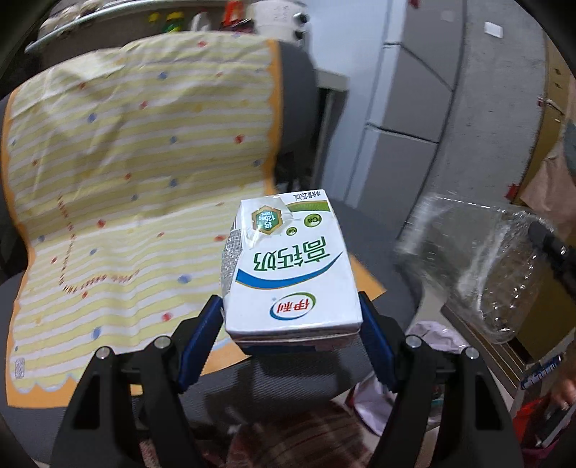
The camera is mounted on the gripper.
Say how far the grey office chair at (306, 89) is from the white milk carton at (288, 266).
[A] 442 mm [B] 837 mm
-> A
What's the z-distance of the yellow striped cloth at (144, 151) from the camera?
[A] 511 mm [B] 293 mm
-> B
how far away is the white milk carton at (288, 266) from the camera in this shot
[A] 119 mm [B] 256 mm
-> A
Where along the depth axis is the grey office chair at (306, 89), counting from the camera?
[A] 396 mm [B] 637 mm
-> A
